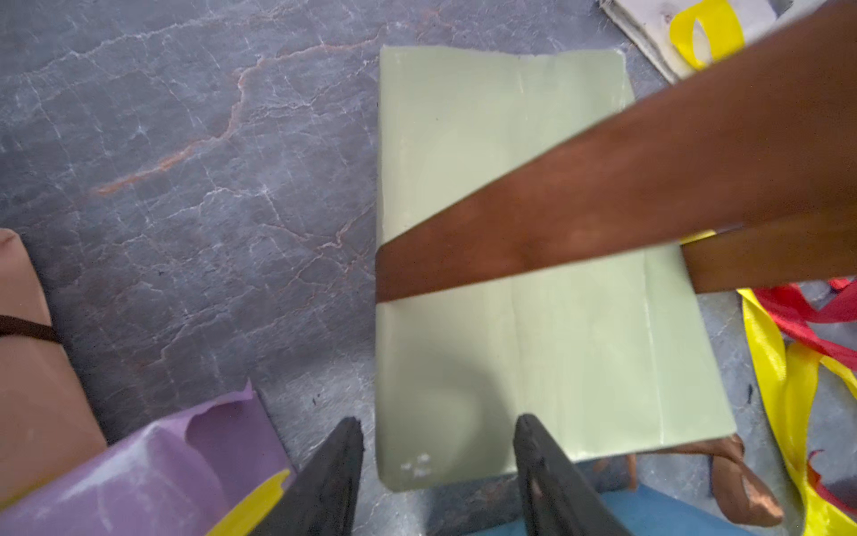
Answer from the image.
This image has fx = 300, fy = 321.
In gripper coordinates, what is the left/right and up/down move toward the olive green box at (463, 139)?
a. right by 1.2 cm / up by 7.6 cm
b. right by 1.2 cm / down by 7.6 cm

a

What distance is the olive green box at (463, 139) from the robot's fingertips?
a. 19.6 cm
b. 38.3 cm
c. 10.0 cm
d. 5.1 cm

c

